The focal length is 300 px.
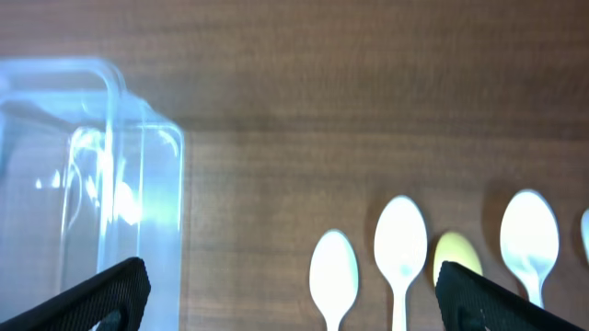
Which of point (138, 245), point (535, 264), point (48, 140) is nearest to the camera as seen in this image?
point (535, 264)

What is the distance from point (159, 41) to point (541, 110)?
324 mm

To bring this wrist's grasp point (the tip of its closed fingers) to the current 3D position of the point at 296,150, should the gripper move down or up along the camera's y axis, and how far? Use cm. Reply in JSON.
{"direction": "up", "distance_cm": 4.6}

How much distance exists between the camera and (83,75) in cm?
27.5

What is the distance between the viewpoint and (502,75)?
234 mm

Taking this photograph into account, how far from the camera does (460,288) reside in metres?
0.082

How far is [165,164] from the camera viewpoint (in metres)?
0.255

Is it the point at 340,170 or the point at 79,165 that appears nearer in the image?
the point at 340,170

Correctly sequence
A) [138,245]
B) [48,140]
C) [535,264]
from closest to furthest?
[535,264], [138,245], [48,140]

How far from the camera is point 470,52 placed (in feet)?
0.785

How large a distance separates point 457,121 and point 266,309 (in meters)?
0.210

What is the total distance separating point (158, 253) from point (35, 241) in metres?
0.116

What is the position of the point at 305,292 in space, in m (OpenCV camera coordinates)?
(0.010, 0.099, 0.229)

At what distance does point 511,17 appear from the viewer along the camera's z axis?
0.785 feet

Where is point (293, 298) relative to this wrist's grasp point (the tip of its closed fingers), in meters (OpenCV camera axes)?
(0.001, 0.069, 0.135)

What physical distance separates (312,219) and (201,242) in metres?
0.093

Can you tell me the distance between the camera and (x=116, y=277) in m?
0.079

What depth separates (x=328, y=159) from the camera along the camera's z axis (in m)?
0.241

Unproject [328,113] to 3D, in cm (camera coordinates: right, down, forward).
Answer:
(3.0, -4.2, 24.5)

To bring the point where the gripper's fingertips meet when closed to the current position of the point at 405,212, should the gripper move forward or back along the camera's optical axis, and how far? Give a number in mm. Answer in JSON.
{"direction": "forward", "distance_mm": 121}

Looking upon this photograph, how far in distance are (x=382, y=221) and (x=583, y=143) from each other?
163 mm

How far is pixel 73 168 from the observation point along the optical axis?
26.4cm

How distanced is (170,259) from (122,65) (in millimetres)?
180

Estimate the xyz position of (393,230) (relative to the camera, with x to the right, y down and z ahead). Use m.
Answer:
(0.074, 0.048, 0.217)

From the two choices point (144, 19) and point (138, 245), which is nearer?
point (138, 245)

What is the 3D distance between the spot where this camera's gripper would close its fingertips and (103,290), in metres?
0.051

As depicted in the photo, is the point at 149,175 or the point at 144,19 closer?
the point at 149,175
